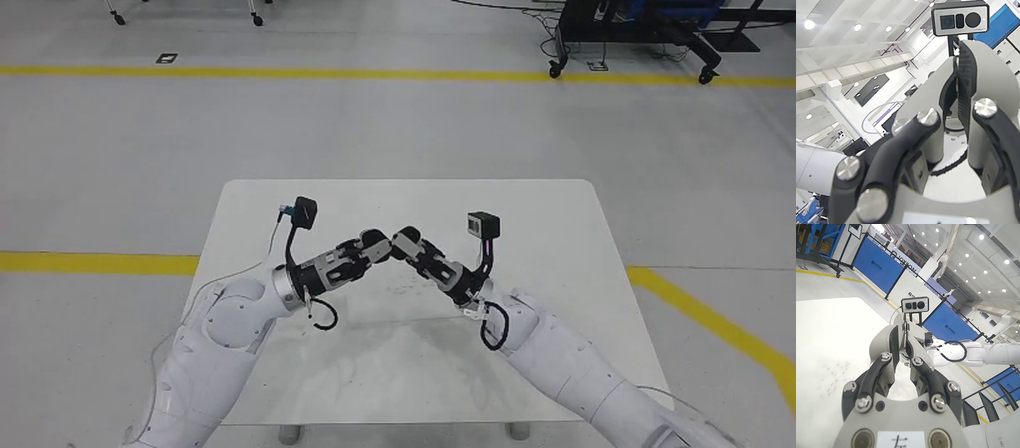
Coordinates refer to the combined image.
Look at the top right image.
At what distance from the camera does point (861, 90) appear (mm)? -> ~7366 mm
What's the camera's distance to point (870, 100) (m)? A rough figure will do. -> ~7.33 m
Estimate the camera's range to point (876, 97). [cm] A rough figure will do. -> ~725 cm
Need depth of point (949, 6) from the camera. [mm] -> ~237 mm
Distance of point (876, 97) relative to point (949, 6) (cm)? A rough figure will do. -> ~709 cm
